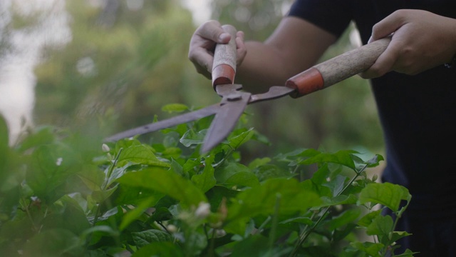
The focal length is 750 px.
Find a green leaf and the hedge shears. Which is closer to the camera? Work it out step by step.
Green leaf: pixel (270, 198), depth ≈ 92.0 cm
Hedge shears: pixel (244, 98), depth ≈ 120.3 cm
Compare the depths: 92.0 < 120.3
Answer: green leaf
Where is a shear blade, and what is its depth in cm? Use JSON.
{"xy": [224, 121], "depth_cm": 109.9}
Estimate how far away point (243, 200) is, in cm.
91.8
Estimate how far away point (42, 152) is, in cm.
100.7
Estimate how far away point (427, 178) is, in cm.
174.2
